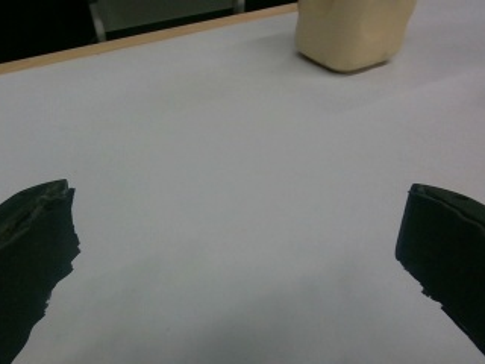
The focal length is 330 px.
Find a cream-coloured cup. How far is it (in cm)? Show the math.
Pixel: (350, 31)
Endpoints: (296, 36), (403, 36)
Apparent size = 403 − 296 = 107 px
Real size ≈ 9.7 cm
Depth = focal length × real size ÷ apparent size = 330 × 9.7 ÷ 107 = 29.9 cm
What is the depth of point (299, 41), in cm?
33.3
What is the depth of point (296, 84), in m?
0.303
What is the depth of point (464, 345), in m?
0.132
